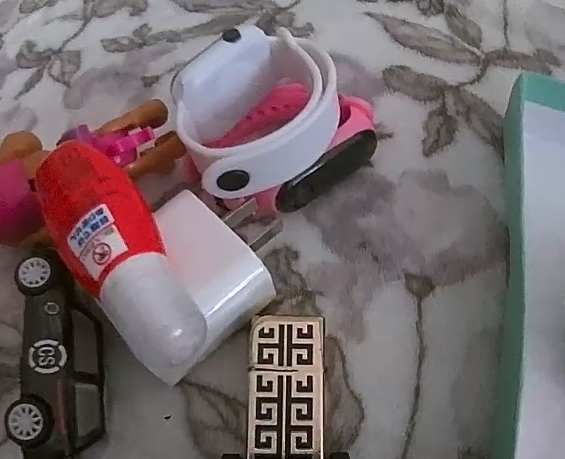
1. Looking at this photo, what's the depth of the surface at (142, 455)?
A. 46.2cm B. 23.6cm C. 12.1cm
C
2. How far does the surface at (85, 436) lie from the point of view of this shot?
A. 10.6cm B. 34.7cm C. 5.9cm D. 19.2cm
A
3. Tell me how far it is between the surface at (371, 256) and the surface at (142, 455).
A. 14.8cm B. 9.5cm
B
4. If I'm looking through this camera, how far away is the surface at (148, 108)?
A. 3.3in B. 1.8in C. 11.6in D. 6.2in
D
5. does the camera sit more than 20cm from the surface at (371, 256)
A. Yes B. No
B
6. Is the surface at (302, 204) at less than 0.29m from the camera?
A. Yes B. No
A
